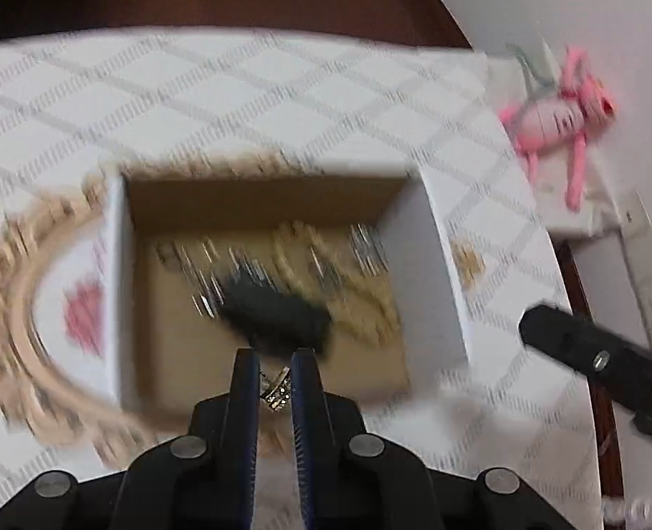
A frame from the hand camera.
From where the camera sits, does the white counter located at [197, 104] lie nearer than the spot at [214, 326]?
nope
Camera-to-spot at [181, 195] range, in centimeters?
I'd say 23.0 cm.
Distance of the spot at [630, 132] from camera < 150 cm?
yep
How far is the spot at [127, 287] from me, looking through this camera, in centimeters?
Around 21.6 cm.
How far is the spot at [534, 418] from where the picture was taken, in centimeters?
About 29.4 cm.
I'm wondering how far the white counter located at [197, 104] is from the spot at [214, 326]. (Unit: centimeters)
17.4 cm or so.
